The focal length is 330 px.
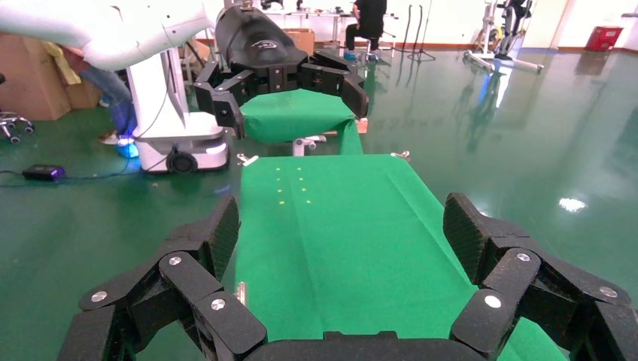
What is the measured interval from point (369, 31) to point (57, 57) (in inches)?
140.34

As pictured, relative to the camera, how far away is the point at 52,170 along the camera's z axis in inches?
81.46

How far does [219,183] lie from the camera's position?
2022 mm

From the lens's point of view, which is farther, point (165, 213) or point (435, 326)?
point (165, 213)

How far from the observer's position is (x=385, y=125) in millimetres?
2872

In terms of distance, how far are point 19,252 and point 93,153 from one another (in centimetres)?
102.7

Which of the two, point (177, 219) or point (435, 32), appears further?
point (435, 32)

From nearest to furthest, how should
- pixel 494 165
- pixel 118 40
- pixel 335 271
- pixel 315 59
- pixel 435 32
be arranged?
pixel 315 59
pixel 118 40
pixel 335 271
pixel 494 165
pixel 435 32

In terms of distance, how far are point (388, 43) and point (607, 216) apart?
14.110ft

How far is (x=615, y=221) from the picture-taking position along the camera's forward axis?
1796mm

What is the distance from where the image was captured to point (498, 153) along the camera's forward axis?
243.1 cm

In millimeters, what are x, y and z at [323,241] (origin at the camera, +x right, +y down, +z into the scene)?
(7, 148, 846)

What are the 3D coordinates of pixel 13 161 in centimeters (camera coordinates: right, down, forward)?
(-214.9, -16.0, 226.9)

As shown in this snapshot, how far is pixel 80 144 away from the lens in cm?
249.8

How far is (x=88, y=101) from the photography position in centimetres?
312.2

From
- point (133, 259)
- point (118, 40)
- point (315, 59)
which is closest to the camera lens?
point (315, 59)

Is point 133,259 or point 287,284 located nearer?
point 287,284

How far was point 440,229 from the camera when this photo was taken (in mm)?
876

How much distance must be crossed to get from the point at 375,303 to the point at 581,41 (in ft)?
22.981

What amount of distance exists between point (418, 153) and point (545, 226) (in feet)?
3.121

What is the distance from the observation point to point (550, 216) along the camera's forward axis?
1.828 m

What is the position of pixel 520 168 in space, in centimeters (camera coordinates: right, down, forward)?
(137.8, -10.6, 225.6)

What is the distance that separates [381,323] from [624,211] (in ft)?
6.675
